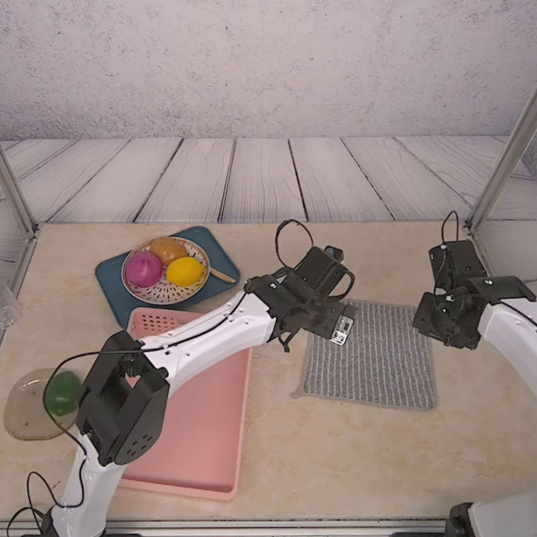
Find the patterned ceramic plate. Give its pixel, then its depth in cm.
(165, 293), 108.3 cm
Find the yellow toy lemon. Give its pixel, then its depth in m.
(187, 271), 1.080 m
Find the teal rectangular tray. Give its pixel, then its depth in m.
(217, 258), 1.154 m
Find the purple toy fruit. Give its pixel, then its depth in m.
(142, 268), 1.057 m
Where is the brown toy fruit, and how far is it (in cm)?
(168, 250), 111.0 cm
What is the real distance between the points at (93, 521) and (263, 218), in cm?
82.9
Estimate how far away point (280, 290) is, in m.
0.647
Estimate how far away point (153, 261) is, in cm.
108.7
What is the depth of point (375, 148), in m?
1.100
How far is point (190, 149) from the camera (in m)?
1.102
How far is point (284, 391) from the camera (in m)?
0.948
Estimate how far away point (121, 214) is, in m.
1.260
